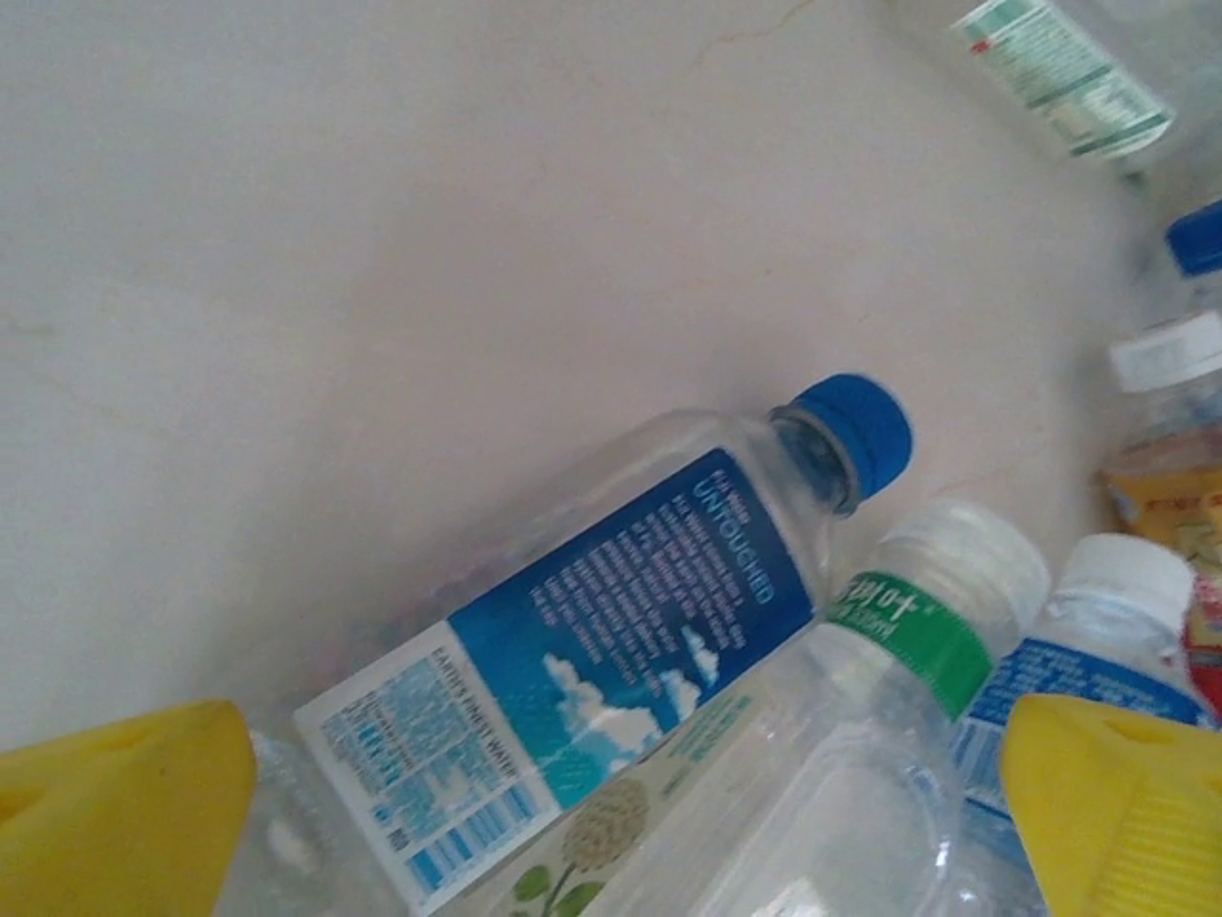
- Suppose the camera faces due south. Is the white label at pixel (x=1033, y=48) on the east or west side of the blue-capped bottle at pixel (x=634, y=587)?
- west
- In a depth map where nearer surfaces are rendered brighter, which of the white label at pixel (x=1033, y=48) or the blue-capped bottle at pixel (x=634, y=587) would appear darker?
- the white label
- If the gripper traveled in a straight line from the camera to each object, which trip would be shorter, the blue-capped bottle at pixel (x=634, y=587) or the white label at pixel (x=1033, y=48)?
- the blue-capped bottle
- If you rotated this photo by 180 degrees, would the white label at pixel (x=1033, y=48) be the higher of the two, compared with the blue label at pixel (x=596, y=648)?
- no
